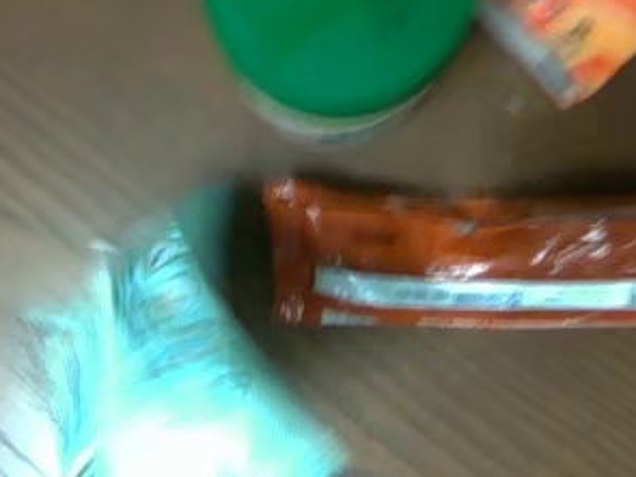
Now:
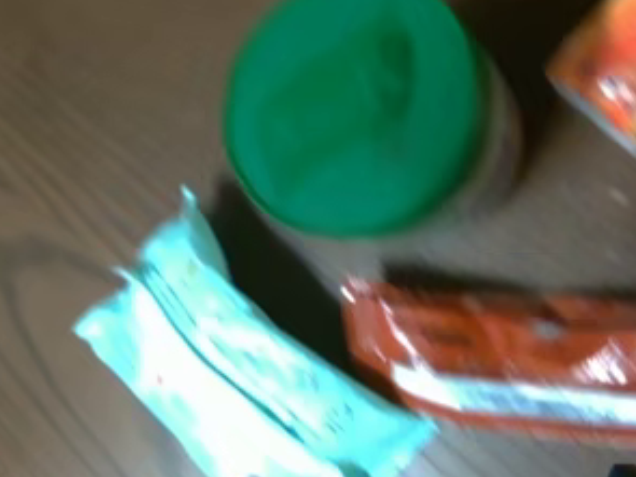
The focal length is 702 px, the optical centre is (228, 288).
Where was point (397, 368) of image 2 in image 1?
[322, 270]
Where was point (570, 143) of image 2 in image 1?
[472, 55]
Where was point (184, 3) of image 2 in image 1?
out of view
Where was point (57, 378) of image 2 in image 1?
out of view
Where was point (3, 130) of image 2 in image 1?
out of view
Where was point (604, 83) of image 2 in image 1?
out of view
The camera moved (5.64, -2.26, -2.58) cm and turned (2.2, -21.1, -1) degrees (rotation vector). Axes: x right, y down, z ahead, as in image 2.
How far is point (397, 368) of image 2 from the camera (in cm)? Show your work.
Same point in image 1: (322, 270)
Lens distortion: small
With the camera's turn undone = (322, 270) rotated by (-2.2, 21.1, 1) degrees = (613, 301)
Parallax in x = 613 − 397 = 216 px
Pixels from centre = 613 − 228 = 385 px
Depth = (focal length × move right − pixels from centre × move ahead) ÷ parallax = (702 × 5.64 − 385 × (-2.58)) ÷ 216 = (3959.28 − (-993.3)) ÷ 216 = 4952.58 ÷ 216 = 22.9 cm
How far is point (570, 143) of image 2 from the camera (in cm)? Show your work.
Same point in image 1: (472, 55)
Lens distortion: small
With the camera's turn undone = (472, 55) rotated by (-2.2, 21.1, 1) degrees = (821, 41)
Parallax in x = 821 − 570 = 251 px
Pixels from centre = 821 − 228 = 593 px
Depth = (focal length × move right − pixels from centre × move ahead) ÷ parallax = (702 × 5.64 − 593 × (-2.58)) ÷ 251 = (3959.28 − (-1529.94)) ÷ 251 = 5489.22 ÷ 251 = 21.9 cm
